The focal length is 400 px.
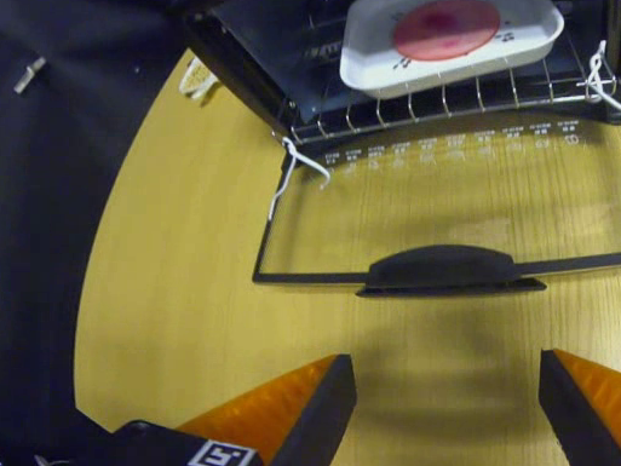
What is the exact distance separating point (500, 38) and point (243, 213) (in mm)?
277

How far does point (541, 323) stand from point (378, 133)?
8.02 inches

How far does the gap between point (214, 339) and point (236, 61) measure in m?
0.261

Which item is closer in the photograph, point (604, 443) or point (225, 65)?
point (604, 443)

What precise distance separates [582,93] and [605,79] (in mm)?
20

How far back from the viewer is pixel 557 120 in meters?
0.239

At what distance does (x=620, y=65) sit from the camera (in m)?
0.176

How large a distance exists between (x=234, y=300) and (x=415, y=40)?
28.1 centimetres

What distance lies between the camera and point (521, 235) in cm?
23.0

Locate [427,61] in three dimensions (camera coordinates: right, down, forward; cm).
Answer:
(7.1, -13.0, 23.1)

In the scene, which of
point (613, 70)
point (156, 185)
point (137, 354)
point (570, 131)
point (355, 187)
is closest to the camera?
point (613, 70)

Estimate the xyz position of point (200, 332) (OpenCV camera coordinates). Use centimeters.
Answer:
(-10.9, 10.4, 35.4)

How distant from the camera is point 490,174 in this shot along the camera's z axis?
255mm

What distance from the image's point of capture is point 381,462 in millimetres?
224

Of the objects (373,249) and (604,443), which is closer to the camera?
(604,443)

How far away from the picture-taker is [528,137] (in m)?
0.248

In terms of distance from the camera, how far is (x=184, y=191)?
1.458 ft

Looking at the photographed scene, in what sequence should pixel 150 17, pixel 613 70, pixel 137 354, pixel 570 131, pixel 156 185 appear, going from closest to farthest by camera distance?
pixel 613 70, pixel 570 131, pixel 137 354, pixel 156 185, pixel 150 17

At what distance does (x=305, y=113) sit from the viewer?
32.8 cm

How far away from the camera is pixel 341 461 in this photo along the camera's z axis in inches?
9.42

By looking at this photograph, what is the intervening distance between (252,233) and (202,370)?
0.153m

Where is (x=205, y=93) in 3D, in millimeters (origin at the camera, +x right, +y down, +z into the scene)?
(-162, -213, 518)

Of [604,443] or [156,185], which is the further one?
[156,185]
